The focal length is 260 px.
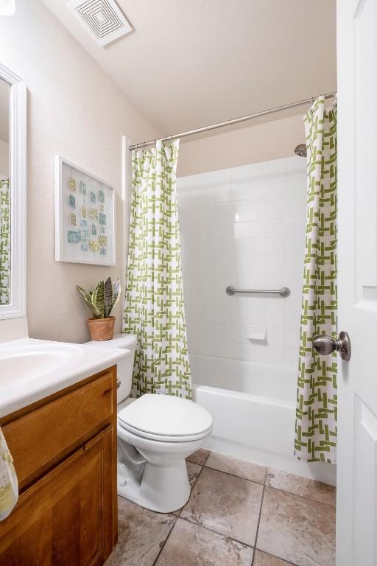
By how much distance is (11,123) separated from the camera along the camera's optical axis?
109cm

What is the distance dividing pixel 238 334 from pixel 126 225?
1.26m

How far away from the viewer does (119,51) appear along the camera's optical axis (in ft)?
4.87

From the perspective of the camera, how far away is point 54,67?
1284mm

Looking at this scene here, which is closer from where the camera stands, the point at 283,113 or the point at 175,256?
the point at 175,256

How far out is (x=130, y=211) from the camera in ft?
6.00

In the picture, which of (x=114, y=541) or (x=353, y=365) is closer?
(x=353, y=365)

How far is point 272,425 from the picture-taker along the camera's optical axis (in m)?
1.43

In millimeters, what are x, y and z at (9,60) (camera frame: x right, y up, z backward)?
(-746, 927, -1082)

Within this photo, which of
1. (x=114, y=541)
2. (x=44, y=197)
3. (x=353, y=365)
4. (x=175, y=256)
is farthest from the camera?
(x=175, y=256)

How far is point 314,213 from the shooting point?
1.29 meters

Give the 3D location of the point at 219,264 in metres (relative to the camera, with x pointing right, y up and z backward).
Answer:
(0.27, 0.16, -2.28)

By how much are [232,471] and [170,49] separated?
2404 mm

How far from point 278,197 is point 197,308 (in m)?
1.15

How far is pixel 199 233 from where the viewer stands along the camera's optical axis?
2.36m

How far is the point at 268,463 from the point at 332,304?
97 cm

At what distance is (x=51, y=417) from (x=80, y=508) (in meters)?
0.35

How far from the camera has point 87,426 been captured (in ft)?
2.69

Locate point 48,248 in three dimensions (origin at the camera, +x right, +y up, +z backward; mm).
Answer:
(-677, 166, -1263)

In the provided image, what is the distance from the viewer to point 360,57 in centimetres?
52

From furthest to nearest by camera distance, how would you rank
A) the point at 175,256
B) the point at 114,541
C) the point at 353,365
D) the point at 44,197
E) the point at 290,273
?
the point at 290,273 → the point at 175,256 → the point at 44,197 → the point at 114,541 → the point at 353,365

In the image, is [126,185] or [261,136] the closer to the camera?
[126,185]

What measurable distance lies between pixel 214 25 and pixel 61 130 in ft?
3.17
